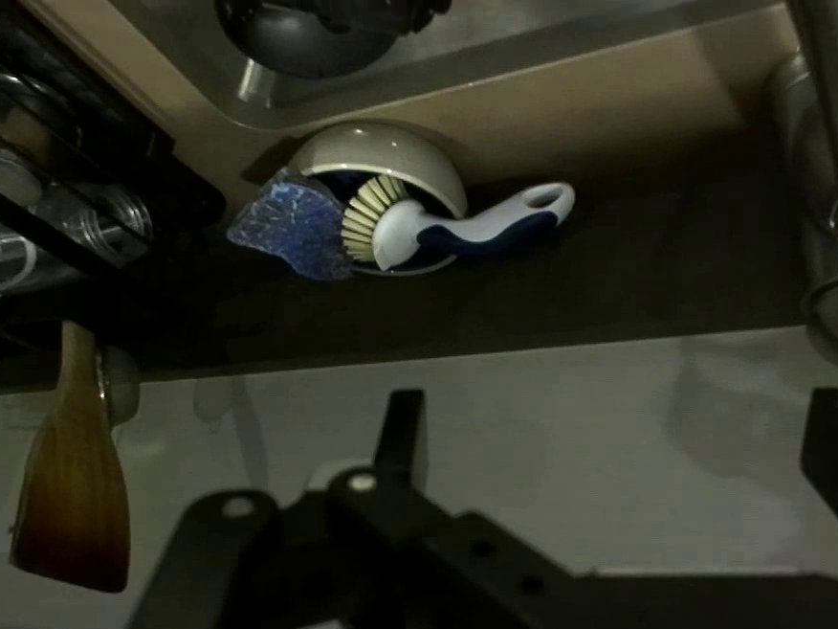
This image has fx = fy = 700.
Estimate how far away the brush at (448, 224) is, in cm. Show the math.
True size ≈ 14.0 cm
Edges: (342, 220), (552, 229)
Size in pixels = √((552 - 342)² + (229 - 220)²) = 210 px
Distance = focal length · true size / size in pixels = 700 · 14.0 / 210 = 46.7 cm
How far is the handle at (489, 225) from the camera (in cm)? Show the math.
True size ≈ 10.6 cm
Edges: (419, 243), (572, 206)
Size in pixels = √((572 - 419)² + (243 - 206)²) = 157 px
Distance = focal length · true size / size in pixels = 700 · 10.6 / 157 = 47.3 cm
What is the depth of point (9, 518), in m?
0.63
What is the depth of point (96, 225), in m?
0.44
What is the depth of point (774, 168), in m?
0.46
